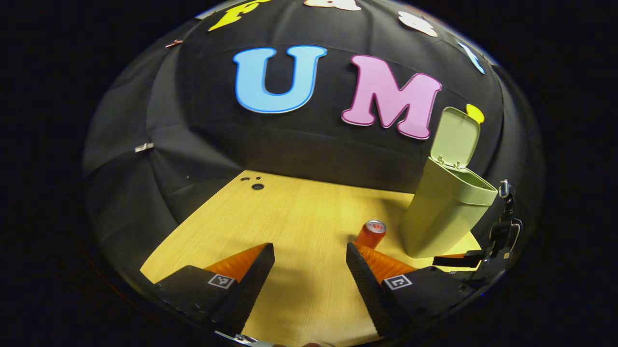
Input: Pixel x=419, y=169 from pixel x=375, y=139, distance? In inches, please. Digits only.
Output: 10.1
Input: How much distance separates the camera from pixel x=375, y=139? In inches, please. Digits only.
Output: 20.4
Input: Now find how far pixel x=241, y=221 is from pixel x=178, y=142. In inches, please. Digits only.
Output: 20.1
Input: Which is nearer to the camera, would you say: pixel x=178, y=142 or pixel x=215, y=183?
Output: pixel x=178, y=142
Input: Say which is more distant from the camera: pixel x=241, y=221 or pixel x=239, y=175.
Output: pixel x=239, y=175
Input: Camera distance of pixel x=301, y=178? In inches, please. Digits only.
Output: 27.4
Input: distance camera pixel x=419, y=169
In inches, please. Digits only.
Output: 21.2
